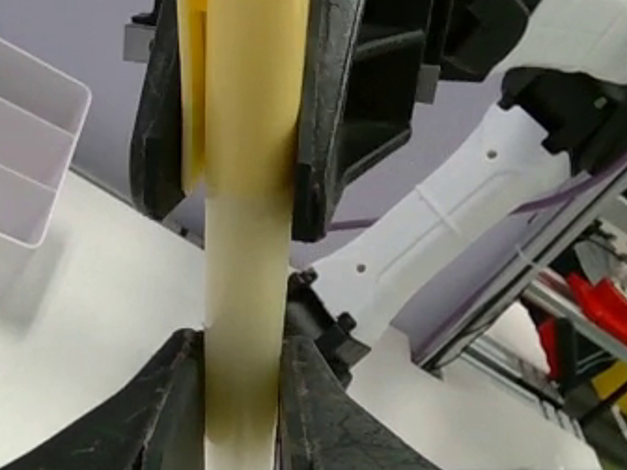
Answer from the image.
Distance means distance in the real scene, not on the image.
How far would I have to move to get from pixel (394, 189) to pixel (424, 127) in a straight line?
7.6 centimetres

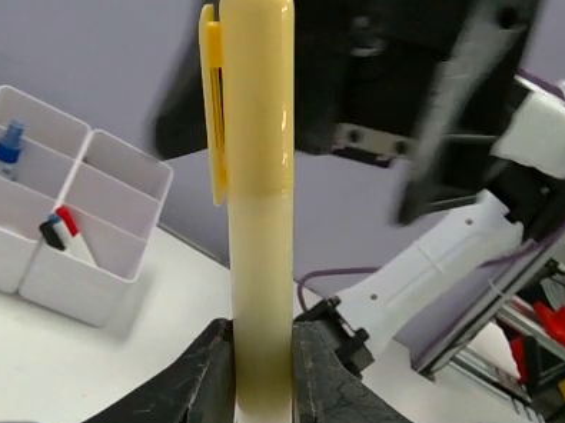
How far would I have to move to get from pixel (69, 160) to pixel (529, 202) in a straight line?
45.4 centimetres

